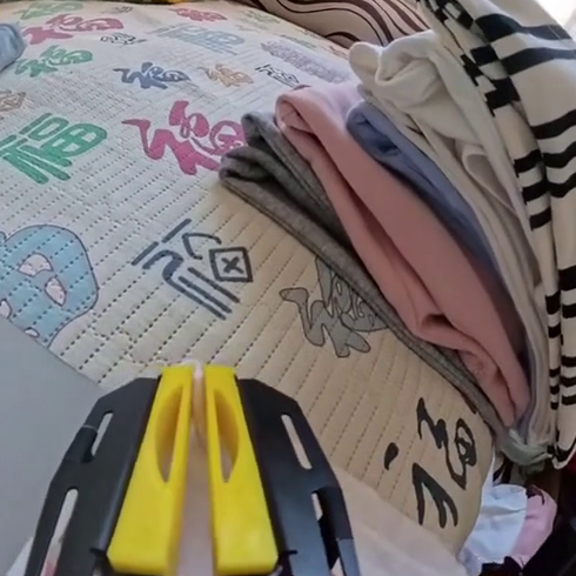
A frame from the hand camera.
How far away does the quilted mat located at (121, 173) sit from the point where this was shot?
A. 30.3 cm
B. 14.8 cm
A
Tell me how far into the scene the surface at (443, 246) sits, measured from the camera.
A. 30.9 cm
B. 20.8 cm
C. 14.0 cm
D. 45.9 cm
A
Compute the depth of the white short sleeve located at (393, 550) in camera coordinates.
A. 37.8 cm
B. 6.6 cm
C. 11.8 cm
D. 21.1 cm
D
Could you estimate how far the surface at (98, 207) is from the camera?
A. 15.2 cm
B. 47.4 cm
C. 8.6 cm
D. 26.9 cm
D
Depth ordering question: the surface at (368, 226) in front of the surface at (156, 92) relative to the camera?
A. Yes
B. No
A
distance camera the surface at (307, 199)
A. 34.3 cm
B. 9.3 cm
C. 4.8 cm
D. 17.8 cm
A
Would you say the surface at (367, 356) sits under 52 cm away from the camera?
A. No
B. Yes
B
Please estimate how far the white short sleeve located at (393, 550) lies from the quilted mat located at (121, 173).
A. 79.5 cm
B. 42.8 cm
B
